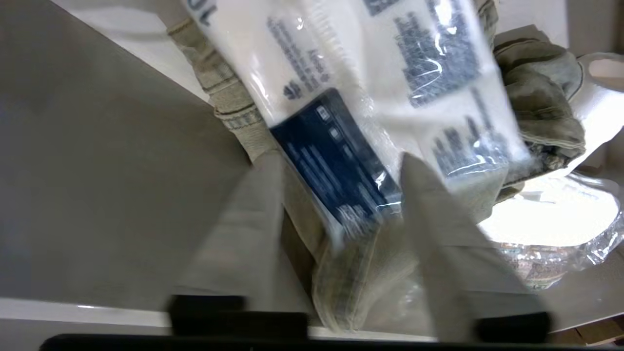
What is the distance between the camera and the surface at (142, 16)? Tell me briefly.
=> Close to 19.2 cm.
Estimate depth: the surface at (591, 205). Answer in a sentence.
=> The surface at (591, 205) sits about 37.0 cm away.
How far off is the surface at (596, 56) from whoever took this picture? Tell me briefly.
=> Estimated at 24.6 cm.
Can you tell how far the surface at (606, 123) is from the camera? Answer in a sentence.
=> Its depth is about 26.4 cm.
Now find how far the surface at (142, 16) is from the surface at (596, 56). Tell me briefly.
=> 33.0 cm
